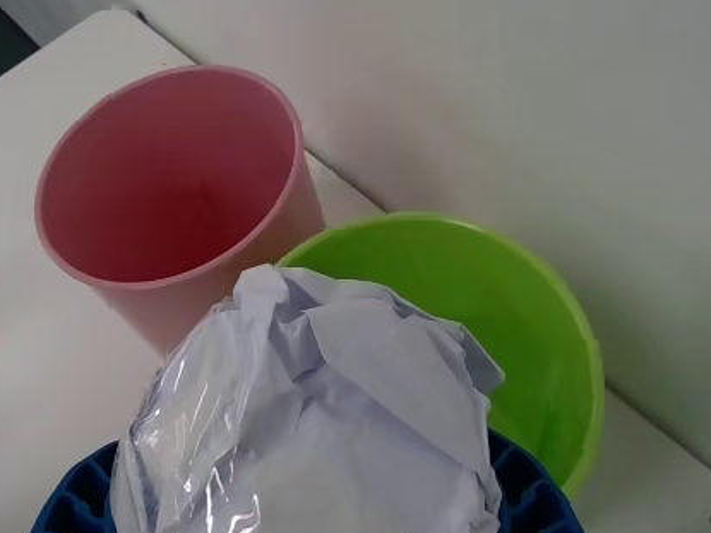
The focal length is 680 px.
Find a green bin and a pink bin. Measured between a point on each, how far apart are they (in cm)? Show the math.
Green bin: pixel (525, 323), depth ≈ 35.1 cm
Pink bin: pixel (167, 185), depth ≈ 51.3 cm
Difference in the image plane ≈ 23.3 cm
Depth difference = 51.3 − 35.1 = 16.2 cm
Straight-line distance = √(difference in the image plane² + depth difference²) = √(23.3² + 16.2²) = 28.4 cm
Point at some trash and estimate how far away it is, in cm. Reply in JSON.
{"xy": [321, 503], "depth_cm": 9.4}
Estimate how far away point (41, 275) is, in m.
0.66
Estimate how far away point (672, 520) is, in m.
0.43
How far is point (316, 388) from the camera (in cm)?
10.3
